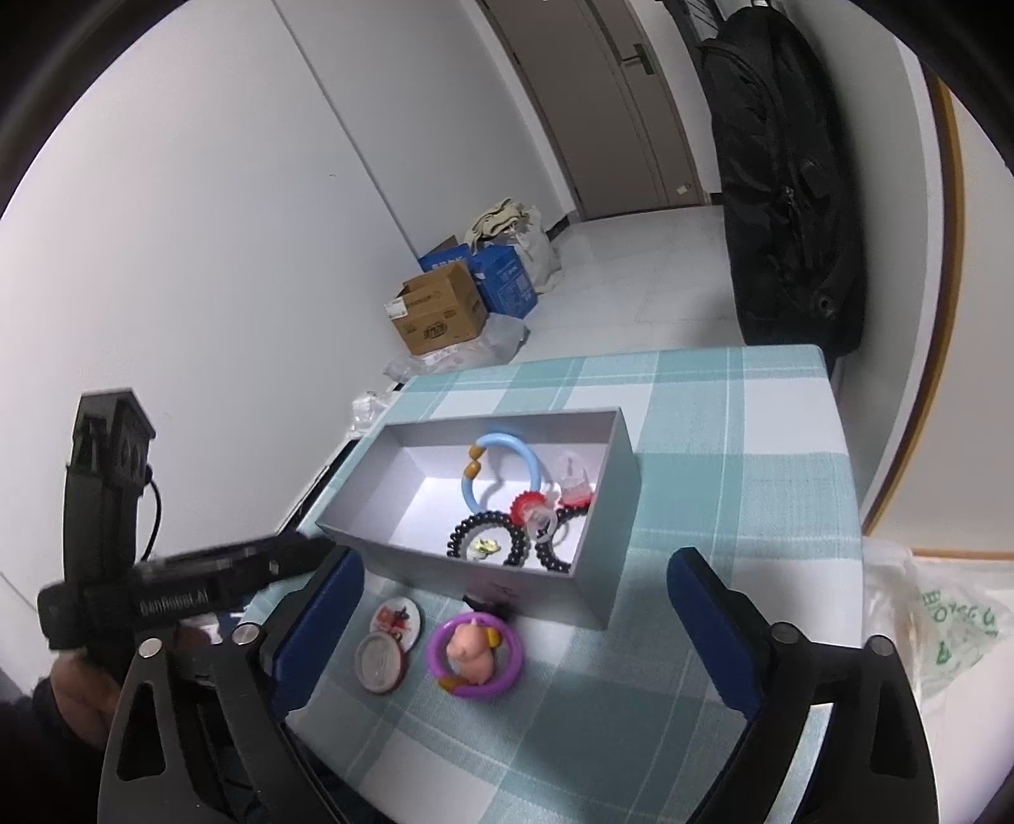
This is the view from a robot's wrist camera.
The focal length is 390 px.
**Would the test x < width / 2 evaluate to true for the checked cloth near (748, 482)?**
no

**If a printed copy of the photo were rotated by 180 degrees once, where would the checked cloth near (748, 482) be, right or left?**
left

